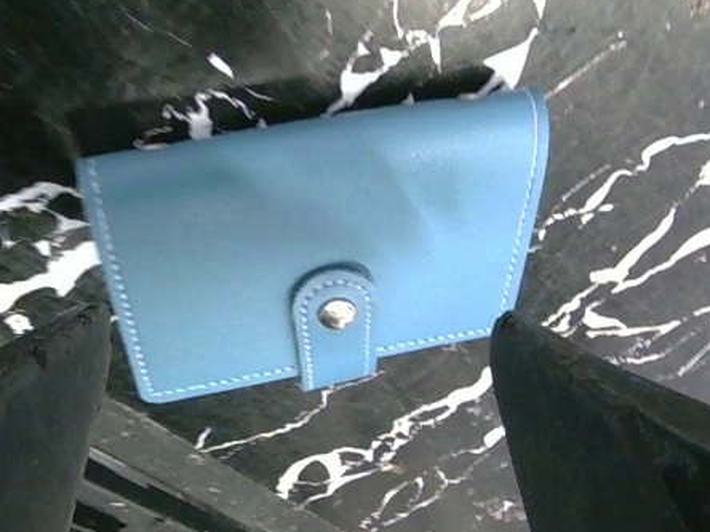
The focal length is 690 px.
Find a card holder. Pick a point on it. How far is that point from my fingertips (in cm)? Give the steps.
Where the fingertips would meet: pixel (296, 325), depth: about 14.9 cm
Card holder: pixel (320, 261), depth: about 16.7 cm
Ahead = object depth - fingertip depth = 16.7 - 14.9 = 1.8 cm
Right of the fingertips: about 0.6 cm
Down from the fingertips: about -1.3 cm
Distance = sqrt(ahead^2 + right^2 + down^2) = sqrt(1.8^2 + 0.6^2 + (-1.3)^2) = 2.3 cm
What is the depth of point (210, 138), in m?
0.153
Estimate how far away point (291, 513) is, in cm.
26.6
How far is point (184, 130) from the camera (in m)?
0.156
